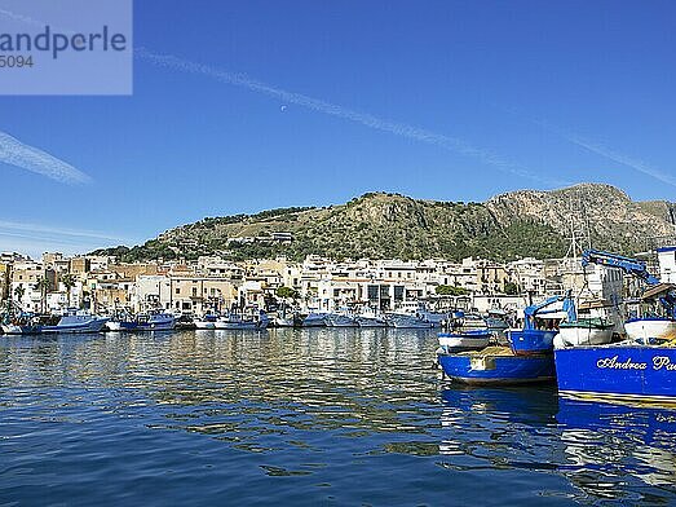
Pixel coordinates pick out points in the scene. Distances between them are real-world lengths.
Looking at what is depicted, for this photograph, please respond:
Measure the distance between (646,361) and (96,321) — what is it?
71073mm

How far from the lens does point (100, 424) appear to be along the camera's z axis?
16659 millimetres

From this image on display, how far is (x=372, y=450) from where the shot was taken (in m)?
13.7

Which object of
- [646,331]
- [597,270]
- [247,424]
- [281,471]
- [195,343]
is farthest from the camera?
[195,343]

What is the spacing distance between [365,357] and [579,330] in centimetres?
2056

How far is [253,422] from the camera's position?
1715cm

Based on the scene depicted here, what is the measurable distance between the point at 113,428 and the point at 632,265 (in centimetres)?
2275

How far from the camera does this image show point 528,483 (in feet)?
37.2

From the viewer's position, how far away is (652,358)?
18110 millimetres

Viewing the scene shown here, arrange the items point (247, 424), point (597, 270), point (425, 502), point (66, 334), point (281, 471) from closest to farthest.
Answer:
point (425, 502) → point (281, 471) → point (247, 424) → point (597, 270) → point (66, 334)

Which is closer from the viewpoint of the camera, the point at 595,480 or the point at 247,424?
the point at 595,480

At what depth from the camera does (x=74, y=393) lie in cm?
2265

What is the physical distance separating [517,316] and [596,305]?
17.1 meters

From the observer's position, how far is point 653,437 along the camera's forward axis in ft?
48.6

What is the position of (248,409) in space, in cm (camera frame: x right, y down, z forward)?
(-257, 448, 1932)

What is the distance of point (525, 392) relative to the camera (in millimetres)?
22681

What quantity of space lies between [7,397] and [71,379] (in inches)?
217

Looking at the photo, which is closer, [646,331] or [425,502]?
[425,502]

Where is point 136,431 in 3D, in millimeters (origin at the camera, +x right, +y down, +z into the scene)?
(-4766, 4201, 15813)

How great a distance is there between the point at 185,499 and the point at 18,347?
152ft

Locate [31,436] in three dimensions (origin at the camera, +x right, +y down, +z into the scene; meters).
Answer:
(-6.94, 4.15, 15.12)

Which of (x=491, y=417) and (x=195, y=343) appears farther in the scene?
(x=195, y=343)

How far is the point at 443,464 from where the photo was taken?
496 inches
